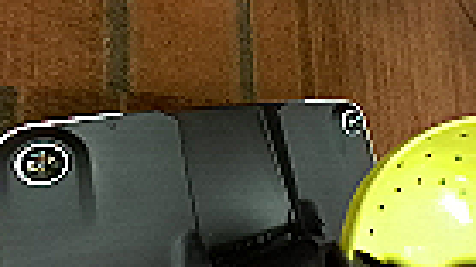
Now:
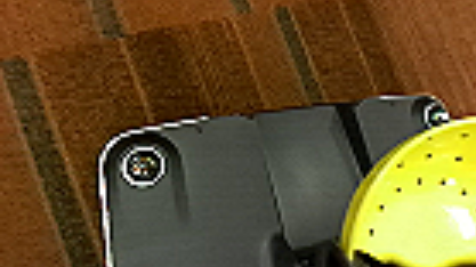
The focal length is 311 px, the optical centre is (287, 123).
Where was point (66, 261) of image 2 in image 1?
out of view
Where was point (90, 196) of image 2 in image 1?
hidden
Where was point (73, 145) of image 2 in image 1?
hidden
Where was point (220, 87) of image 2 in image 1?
hidden
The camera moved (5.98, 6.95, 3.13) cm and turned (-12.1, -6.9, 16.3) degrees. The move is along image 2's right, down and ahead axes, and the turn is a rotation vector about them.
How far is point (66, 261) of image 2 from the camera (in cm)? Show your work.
Match in image 1: out of view, so can't triangulate
Depth by eye ≈ 58.4 cm
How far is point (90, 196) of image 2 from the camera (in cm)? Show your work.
Match in image 1: hidden, so can't triangulate
Depth by eye ≈ 61.9 cm
